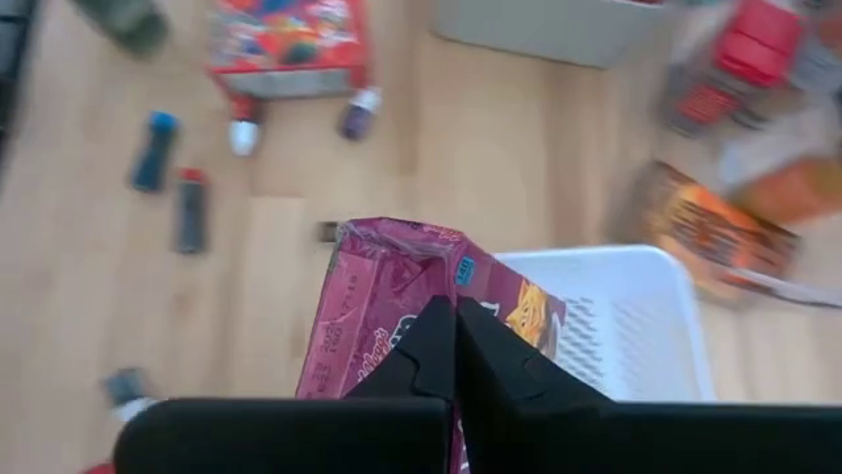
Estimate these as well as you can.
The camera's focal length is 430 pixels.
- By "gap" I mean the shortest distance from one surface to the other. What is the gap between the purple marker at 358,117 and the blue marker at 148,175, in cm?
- 13.5cm
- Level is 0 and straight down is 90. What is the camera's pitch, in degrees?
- 76°
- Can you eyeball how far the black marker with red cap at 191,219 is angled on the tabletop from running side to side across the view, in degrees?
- 83°
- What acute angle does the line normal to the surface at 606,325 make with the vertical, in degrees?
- 5°
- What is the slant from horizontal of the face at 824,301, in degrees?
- 0°
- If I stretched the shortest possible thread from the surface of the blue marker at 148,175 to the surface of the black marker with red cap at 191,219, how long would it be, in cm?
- 1.9cm
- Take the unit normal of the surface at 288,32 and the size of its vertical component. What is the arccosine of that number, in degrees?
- 3°
